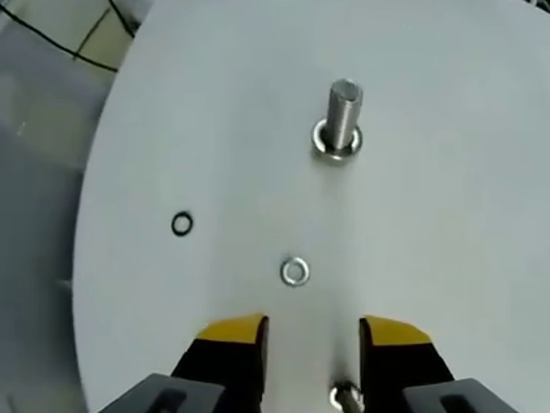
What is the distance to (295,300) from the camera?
0.172 meters

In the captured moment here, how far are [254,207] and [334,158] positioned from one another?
0.065 m

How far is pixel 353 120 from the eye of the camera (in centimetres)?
15.6

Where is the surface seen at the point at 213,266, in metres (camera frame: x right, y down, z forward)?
(-0.043, 0.041, 0.183)

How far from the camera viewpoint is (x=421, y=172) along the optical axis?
0.190 meters

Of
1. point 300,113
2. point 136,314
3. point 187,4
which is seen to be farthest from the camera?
point 187,4

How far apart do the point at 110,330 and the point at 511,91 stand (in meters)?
0.460

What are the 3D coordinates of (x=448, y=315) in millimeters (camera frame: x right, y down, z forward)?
(120, 78, 155)

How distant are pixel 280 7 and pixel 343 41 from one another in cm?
9.8

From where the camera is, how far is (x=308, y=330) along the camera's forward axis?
0.540 ft

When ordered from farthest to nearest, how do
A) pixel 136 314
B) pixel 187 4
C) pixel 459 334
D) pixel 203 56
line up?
pixel 187 4
pixel 203 56
pixel 136 314
pixel 459 334

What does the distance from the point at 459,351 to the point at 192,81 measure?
0.321 m

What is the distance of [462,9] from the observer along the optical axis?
26.1 cm

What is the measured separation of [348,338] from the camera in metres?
0.160

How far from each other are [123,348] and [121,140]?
0.590 feet

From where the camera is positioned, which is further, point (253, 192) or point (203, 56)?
point (203, 56)

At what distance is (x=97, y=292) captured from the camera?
18.5cm

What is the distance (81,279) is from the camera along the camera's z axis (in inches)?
7.43

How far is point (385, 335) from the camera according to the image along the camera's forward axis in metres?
0.084

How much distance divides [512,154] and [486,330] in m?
0.164

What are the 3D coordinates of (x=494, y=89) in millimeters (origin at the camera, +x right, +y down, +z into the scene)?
(236, -129, 211)

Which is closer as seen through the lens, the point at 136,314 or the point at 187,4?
the point at 136,314

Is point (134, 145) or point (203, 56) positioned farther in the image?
point (203, 56)
